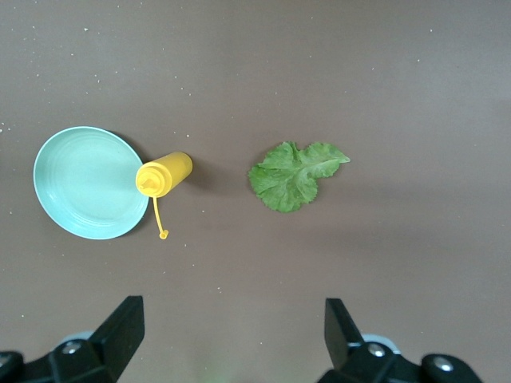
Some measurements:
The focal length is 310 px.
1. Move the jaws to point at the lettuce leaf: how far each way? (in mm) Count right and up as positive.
58, 39
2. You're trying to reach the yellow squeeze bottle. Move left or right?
left
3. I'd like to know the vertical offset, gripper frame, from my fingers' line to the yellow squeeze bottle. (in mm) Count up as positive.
55
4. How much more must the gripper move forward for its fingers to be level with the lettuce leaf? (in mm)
377
